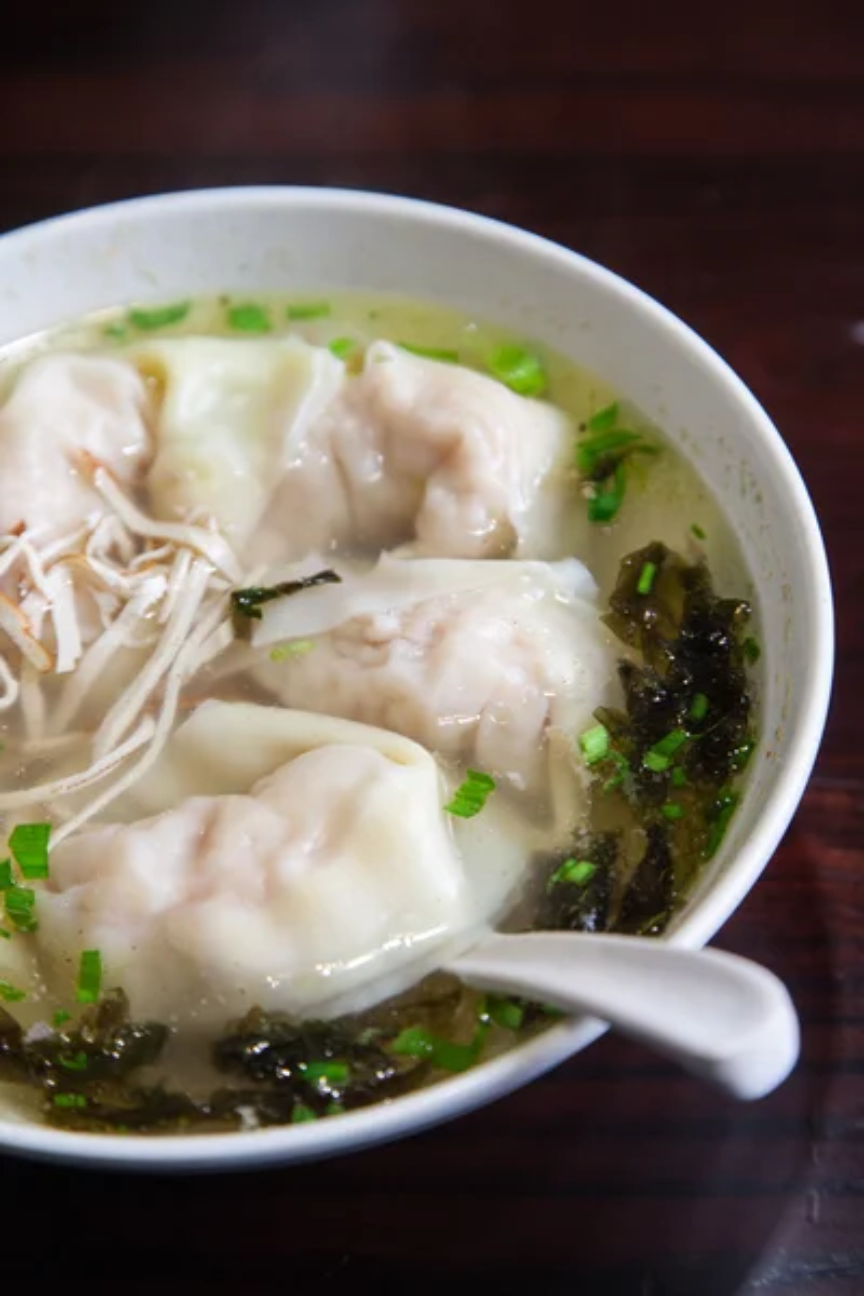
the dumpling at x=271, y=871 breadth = 5.2 cm
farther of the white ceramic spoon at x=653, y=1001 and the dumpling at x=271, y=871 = the dumpling
